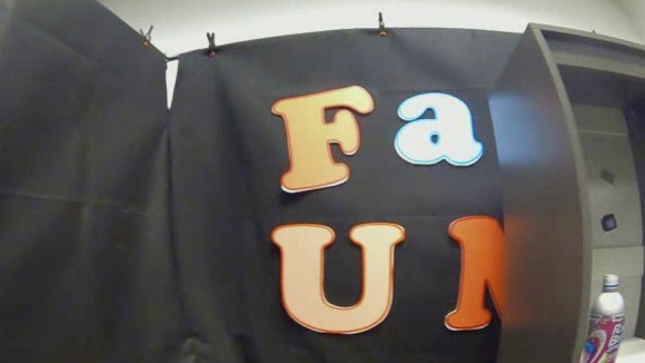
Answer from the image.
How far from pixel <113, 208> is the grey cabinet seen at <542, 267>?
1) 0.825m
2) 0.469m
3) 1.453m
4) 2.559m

1

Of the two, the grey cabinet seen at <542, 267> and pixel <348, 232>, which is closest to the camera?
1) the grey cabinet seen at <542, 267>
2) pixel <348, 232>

1

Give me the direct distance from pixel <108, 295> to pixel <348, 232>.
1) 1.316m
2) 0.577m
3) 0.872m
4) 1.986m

2

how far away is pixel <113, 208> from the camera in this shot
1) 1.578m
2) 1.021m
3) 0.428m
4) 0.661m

4

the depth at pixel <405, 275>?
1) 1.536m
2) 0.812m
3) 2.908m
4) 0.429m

2

